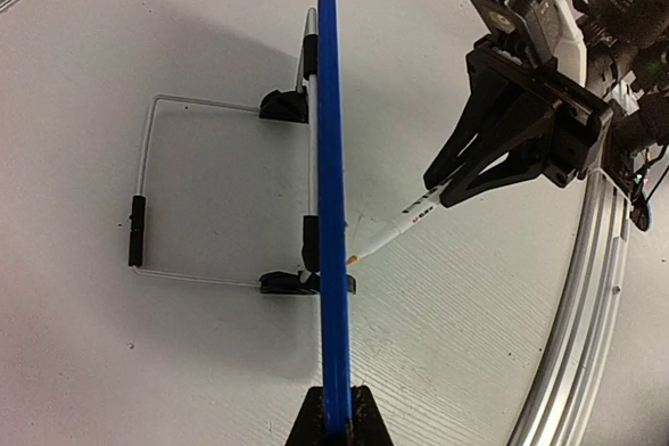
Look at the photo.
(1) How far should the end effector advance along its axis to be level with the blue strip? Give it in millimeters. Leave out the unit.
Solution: 18
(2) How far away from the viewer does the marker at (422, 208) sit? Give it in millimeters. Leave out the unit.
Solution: 224
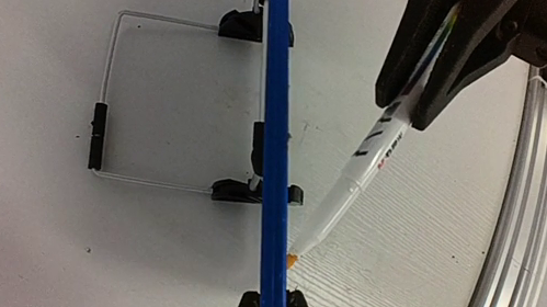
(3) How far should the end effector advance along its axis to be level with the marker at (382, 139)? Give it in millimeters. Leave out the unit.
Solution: 43
